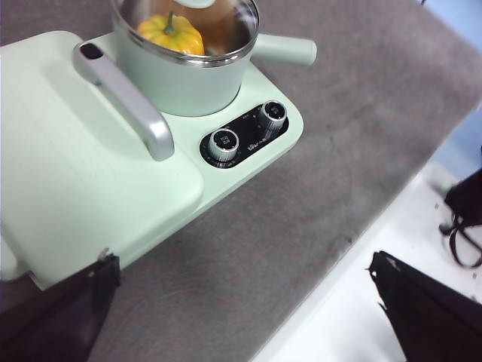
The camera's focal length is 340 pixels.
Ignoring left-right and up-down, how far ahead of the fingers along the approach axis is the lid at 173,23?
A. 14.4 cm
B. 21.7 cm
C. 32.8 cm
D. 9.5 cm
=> C
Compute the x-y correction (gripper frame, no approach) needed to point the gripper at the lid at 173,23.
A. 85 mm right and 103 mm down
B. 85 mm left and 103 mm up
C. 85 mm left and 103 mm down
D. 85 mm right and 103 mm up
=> B
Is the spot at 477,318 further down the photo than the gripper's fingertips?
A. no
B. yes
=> B
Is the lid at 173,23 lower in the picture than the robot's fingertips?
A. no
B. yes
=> A
